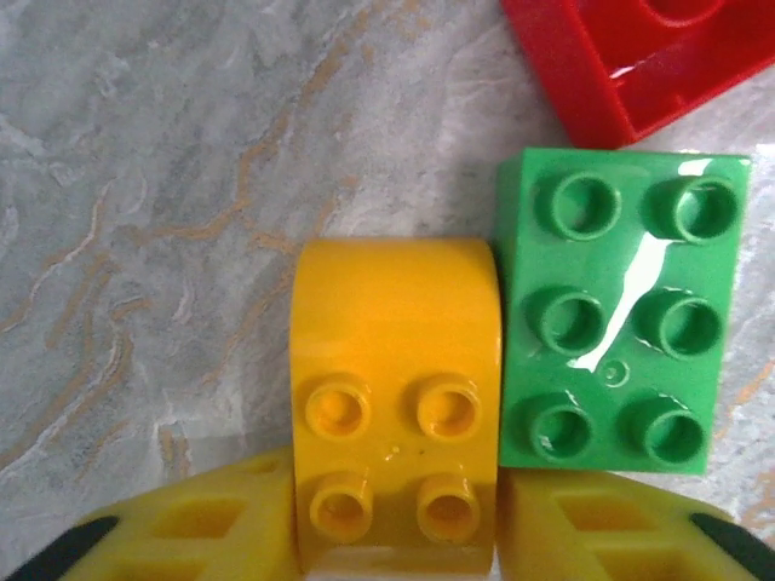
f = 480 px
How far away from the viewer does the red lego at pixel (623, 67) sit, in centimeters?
7.1 centimeters
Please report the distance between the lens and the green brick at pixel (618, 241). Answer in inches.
2.6 inches
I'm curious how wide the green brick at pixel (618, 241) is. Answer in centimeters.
3.1 centimeters
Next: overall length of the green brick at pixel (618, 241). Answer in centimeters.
4.6 centimeters
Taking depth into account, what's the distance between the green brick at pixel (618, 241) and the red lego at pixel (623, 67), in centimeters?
2.7 centimeters
